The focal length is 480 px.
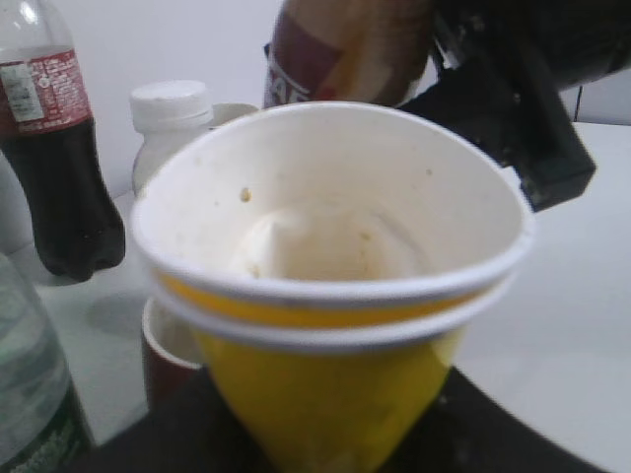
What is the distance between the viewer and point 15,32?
28.6cm

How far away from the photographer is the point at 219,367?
2.84 inches

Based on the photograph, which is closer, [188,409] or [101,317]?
[188,409]

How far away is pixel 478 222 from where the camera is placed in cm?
10.0

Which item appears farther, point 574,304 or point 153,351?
point 574,304

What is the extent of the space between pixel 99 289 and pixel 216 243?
0.901 ft

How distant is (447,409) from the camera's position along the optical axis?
77mm

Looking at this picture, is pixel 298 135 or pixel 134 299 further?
pixel 134 299

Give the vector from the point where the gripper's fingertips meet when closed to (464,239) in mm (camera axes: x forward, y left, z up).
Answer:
(-17, -29, 31)

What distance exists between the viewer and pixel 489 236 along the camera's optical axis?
96 mm

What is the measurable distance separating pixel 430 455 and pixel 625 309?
26.6 cm

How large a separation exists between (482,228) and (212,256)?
57 millimetres

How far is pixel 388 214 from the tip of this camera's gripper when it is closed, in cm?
4.0

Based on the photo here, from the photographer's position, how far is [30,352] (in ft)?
0.482

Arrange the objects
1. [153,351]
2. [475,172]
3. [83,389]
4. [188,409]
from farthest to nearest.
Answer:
[83,389] → [153,351] → [475,172] → [188,409]

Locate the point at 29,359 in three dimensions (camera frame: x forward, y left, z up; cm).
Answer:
(14.6, 8.5, -4.2)

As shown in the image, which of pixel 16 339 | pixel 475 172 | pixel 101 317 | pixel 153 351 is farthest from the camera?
pixel 101 317

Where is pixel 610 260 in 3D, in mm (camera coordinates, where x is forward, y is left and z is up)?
(329, -198, -28)

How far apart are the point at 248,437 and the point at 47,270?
338 millimetres

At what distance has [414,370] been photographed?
0.069 metres

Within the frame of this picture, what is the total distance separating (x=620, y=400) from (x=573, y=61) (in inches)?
6.52

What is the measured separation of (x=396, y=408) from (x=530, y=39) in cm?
12.8

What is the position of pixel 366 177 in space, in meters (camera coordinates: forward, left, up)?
(0.120, -0.013, 0.010)

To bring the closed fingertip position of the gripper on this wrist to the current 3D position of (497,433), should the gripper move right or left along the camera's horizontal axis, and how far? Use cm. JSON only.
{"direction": "right", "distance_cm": 2.4}

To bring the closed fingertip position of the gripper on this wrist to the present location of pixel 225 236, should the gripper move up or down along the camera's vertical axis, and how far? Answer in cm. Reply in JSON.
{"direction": "up", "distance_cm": 3.1}

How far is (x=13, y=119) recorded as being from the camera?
0.981ft

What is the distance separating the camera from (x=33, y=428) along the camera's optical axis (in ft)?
0.480
